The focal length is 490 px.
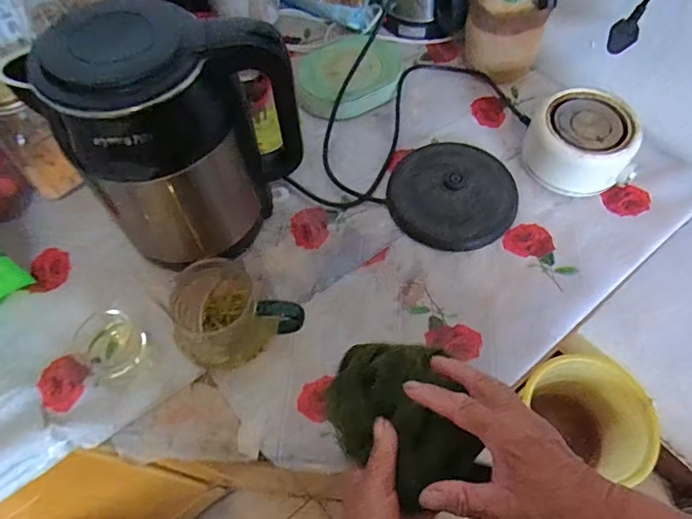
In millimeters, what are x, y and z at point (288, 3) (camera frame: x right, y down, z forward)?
(-87, -395, 764)

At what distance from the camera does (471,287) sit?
0.53 m

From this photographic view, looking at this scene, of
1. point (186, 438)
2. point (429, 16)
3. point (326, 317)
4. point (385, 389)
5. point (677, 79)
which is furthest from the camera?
point (429, 16)

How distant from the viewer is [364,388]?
370 mm

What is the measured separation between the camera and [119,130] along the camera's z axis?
405 mm

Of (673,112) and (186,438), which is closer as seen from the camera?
(186,438)

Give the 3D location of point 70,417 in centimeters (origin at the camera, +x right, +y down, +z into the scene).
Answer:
(-26.2, 15.1, 48.1)

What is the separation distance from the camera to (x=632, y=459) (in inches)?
34.47

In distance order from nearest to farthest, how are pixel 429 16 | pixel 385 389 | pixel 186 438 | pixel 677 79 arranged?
1. pixel 385 389
2. pixel 186 438
3. pixel 677 79
4. pixel 429 16

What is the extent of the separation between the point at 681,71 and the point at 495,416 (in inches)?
19.89

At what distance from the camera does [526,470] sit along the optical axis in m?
0.29

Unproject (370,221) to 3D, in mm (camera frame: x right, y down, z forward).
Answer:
(30, -45, 576)

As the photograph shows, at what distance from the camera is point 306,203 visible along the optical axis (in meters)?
0.59

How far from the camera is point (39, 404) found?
19.13 inches

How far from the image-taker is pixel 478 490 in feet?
0.98

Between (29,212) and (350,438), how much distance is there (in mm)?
483

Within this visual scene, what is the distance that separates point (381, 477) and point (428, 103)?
0.49 m

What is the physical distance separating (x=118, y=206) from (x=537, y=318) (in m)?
0.42

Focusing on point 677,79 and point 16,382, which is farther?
point 677,79

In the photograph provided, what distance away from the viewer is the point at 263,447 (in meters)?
0.46

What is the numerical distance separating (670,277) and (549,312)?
365mm

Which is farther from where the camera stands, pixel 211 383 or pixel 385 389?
pixel 211 383

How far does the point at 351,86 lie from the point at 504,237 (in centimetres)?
27.6
